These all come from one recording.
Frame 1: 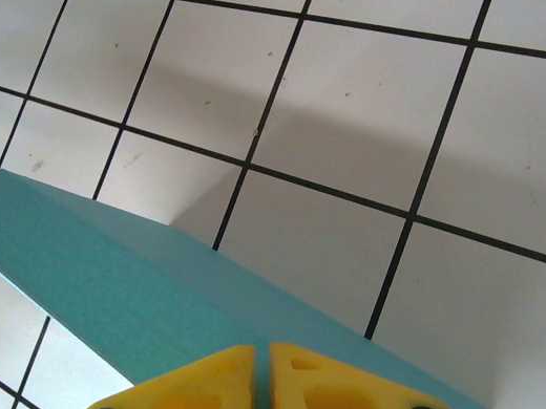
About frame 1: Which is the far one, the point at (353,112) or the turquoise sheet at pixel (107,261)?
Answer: The point at (353,112)
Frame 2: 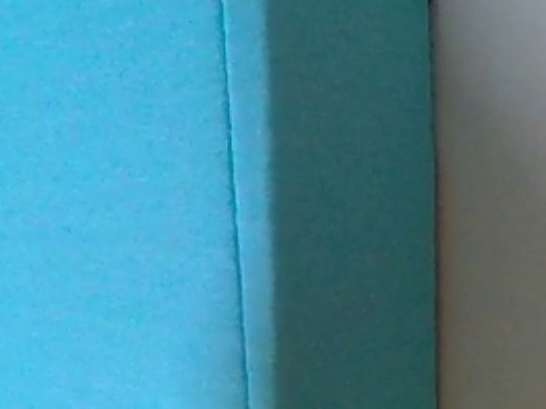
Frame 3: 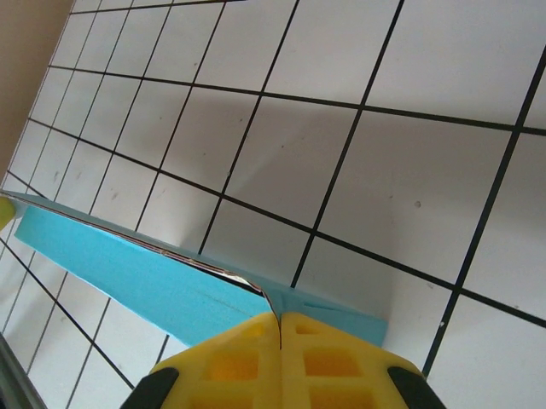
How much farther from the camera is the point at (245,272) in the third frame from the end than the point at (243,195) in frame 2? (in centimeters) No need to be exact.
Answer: 15 centimeters
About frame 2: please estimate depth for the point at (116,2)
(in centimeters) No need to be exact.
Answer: 9 centimeters
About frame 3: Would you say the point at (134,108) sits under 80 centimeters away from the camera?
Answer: Yes
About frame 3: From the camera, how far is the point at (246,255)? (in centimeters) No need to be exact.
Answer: 28 centimeters
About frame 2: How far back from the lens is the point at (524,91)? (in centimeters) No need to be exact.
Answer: 9 centimeters
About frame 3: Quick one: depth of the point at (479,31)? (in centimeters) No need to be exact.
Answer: 22 centimeters
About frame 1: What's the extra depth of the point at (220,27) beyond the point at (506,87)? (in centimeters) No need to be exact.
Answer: 6 centimeters
